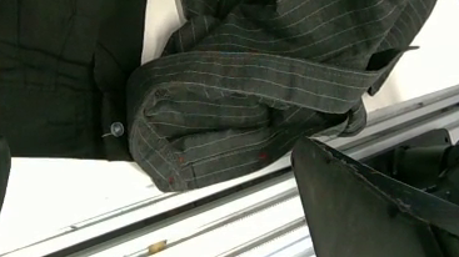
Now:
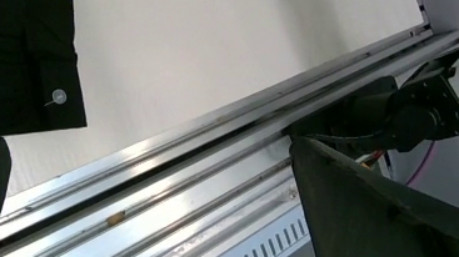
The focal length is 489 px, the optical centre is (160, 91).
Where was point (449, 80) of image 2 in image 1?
out of view
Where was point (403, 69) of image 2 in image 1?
[457, 123]
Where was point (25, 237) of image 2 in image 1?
[68, 256]
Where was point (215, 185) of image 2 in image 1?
[259, 223]
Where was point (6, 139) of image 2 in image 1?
[61, 156]
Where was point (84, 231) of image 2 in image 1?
[126, 256]
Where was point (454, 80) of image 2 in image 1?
out of view
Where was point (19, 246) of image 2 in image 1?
out of view
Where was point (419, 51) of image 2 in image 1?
out of view
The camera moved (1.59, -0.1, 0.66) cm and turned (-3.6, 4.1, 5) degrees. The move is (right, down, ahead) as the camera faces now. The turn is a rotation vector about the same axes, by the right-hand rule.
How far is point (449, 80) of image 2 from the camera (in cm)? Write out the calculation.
In image 1: out of view, so can't triangulate
Depth ≈ 43.4 cm
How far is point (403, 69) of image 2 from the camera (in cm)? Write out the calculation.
In image 1: (457, 123)
Lens distortion: small
Without the rotation = (457, 123) rotated by (3.6, -4.1, -5) degrees = (411, 68)
Parallax in x = 411 - 403 = 8 px, too small to triangulate
Depth ≈ 65.1 cm
